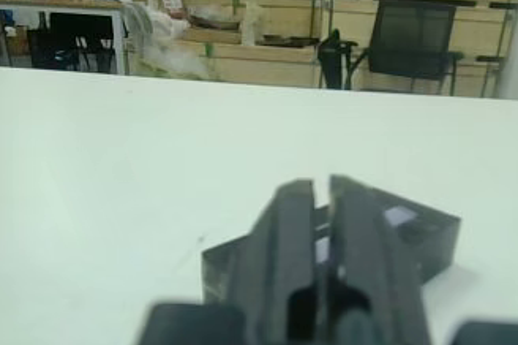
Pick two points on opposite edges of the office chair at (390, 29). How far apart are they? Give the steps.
Actual span: about 33.5 cm
Edges: (389, 73), (392, 1)
Span in the image = sqrt((392 - 389)^2 + (73 - 1)^2) = 72 px
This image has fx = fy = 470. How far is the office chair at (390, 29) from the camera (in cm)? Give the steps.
Depth = focal length * actual span / span in the image = 470 * 33.5 / 72 = 218.7 cm
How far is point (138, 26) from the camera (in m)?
2.46
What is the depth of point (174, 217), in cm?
26.7
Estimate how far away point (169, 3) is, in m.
2.55
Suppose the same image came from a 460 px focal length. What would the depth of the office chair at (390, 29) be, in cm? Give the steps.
Depth = focal length * actual span / span in the image = 460 * 33.5 / 72 = 214.0 cm
